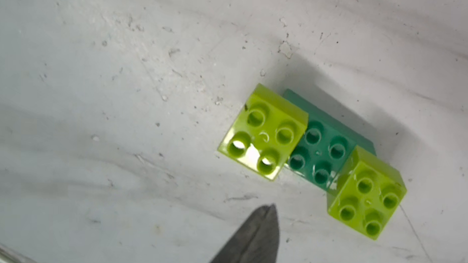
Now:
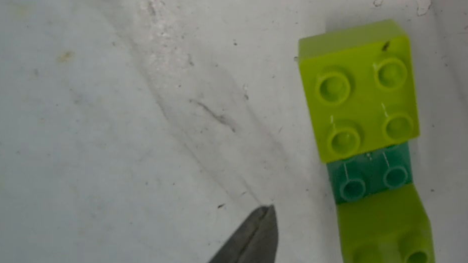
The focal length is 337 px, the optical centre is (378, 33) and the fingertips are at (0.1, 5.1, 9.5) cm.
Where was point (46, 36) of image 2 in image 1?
[143, 226]
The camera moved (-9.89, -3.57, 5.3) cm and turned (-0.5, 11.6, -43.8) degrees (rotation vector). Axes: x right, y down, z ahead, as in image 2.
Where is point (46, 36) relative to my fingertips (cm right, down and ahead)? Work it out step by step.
Match in image 1: (143, 226)
Lens distortion: small, but non-square pixels can throw off triangulation
Estimated depth ~ 10.9 cm
Right of the camera = (x - centre x) * depth / focal length = (46 - 378) * 10.9 / 337 = -10.7 cm
Down from the camera = (y - centre y) * depth / focal length = (36 - 33) * 10.9 / 337 = 0.1 cm
From the fingertips = (right, down, depth) - fingertips = (-10.7, 0.1, 10.9) - (0.1, 5.1, 9.5) = (-10.8, -5.0, 1.4) cm
If I closed now, would that point be between the fingertips? no
